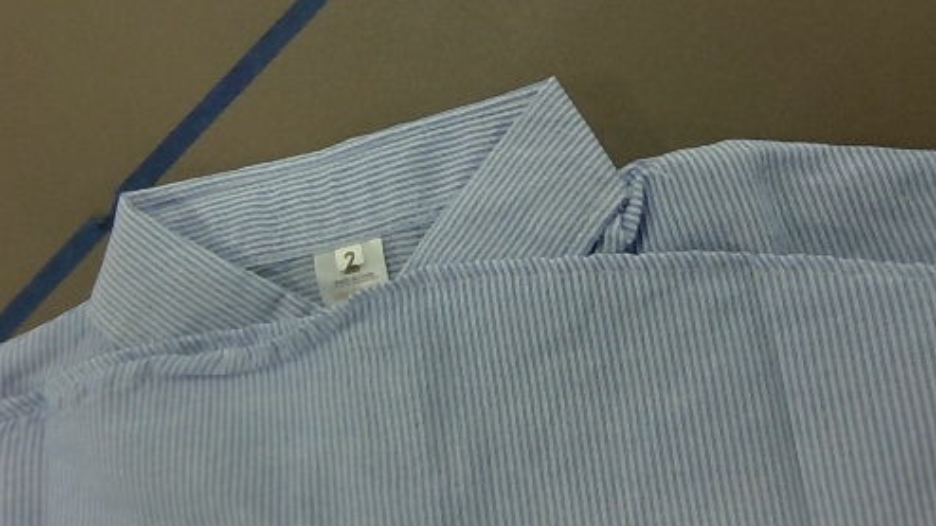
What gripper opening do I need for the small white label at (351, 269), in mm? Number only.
16
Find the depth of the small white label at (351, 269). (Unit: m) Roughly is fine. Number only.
0.30
